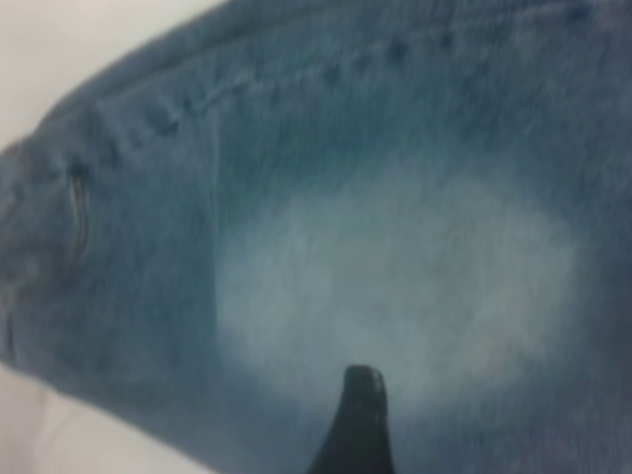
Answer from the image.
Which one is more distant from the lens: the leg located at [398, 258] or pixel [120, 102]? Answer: Between the leg located at [398, 258] and pixel [120, 102], the object deeper in the scene is pixel [120, 102].
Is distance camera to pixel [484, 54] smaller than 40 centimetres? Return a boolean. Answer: true
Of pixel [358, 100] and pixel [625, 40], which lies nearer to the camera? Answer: Of pixel [625, 40] and pixel [358, 100], the one nearer the lens is pixel [625, 40].
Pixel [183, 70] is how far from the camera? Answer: Pixel [183, 70] lies at roughly 32.7 centimetres from the camera.
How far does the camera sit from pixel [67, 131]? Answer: From the viewpoint of this photo, pixel [67, 131] is 38.4 centimetres away.
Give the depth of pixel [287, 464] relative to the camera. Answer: As far as I can tell, pixel [287, 464] is 29.1 centimetres from the camera.
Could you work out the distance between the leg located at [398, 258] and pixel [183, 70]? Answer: The 3D distance between the leg located at [398, 258] and pixel [183, 70] comes to 16.0 centimetres.
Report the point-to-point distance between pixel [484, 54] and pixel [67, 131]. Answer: A straight line from pixel [484, 54] to pixel [67, 131] would be 26.6 centimetres long.
